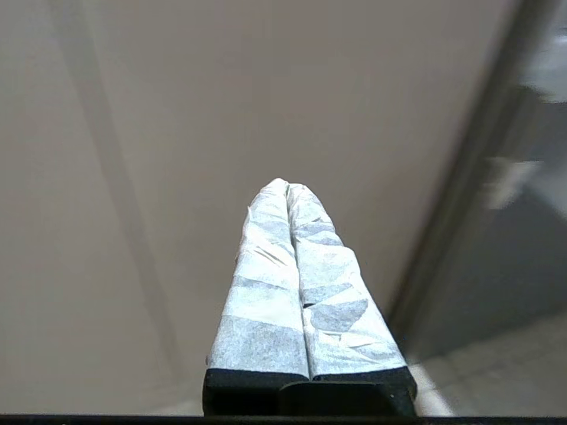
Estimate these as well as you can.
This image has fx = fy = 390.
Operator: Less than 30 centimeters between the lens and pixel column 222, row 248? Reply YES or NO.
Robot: NO
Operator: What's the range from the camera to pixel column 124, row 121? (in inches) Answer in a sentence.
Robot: The distance between the lens and pixel column 124, row 121 is 16.8 inches.
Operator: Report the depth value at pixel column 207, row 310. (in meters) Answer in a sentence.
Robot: From the lens, pixel column 207, row 310 is about 0.698 meters away.
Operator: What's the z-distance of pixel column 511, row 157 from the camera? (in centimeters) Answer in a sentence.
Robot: The distance from the camera to pixel column 511, row 157 is 62.5 centimeters.
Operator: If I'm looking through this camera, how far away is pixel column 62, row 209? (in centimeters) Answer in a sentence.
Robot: The z-distance from the camera to pixel column 62, row 209 is 48.3 centimeters.
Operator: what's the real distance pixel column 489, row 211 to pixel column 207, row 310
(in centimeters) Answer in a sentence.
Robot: Going straight from pixel column 489, row 211 to pixel column 207, row 310 covers 52.5 centimeters.
